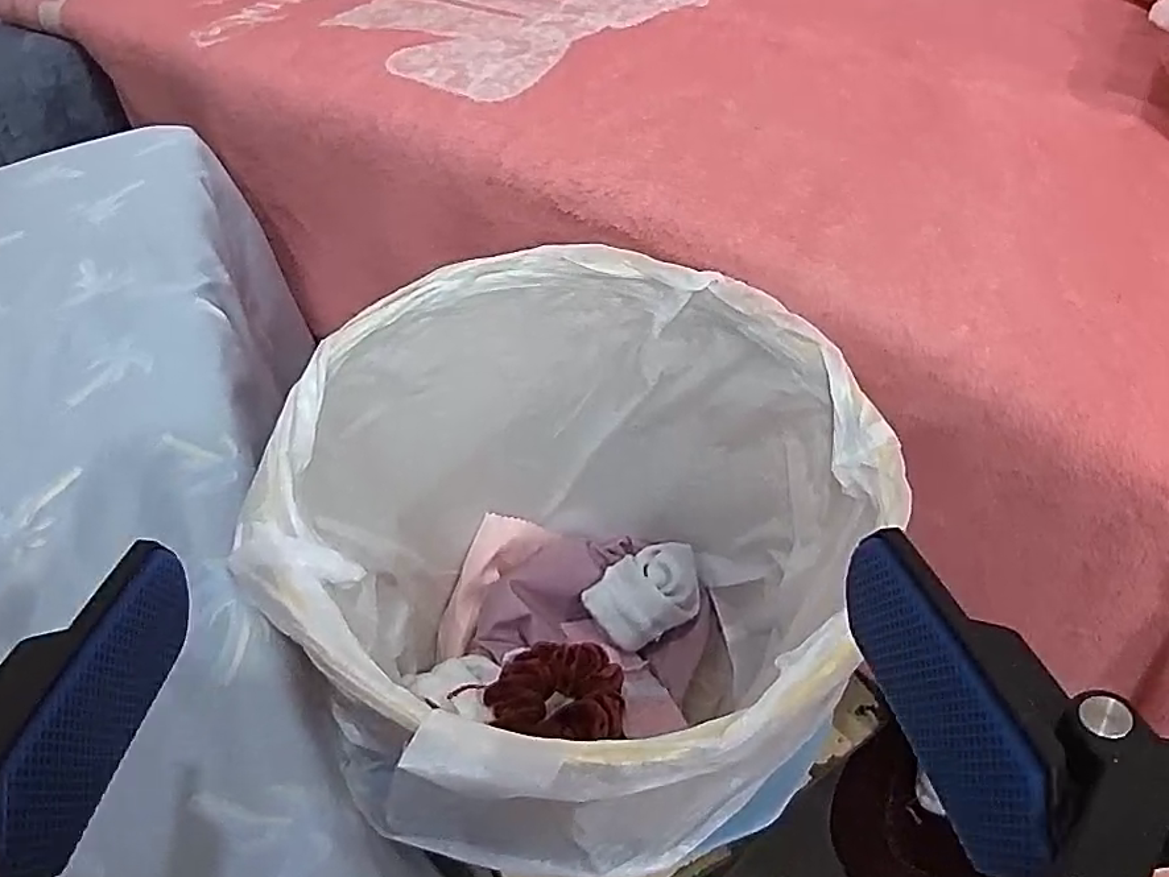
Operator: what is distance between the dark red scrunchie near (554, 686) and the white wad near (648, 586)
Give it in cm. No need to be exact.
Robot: 8
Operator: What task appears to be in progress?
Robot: Placing items into, or retrieving them from, a lined bin.
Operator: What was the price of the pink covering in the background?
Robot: Cannot be determined from the photo.
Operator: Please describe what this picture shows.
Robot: A round bin lined with a white bag, holding a dark red scrunchie, a rolled white item and some pink material, stands beside a pink covering and a pale blue patterned one, with two blue gripper jaws at the sides.
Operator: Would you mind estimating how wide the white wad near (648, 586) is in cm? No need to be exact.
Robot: 6
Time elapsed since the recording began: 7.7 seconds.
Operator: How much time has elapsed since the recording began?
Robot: The elapsed time is 7.7 seconds.
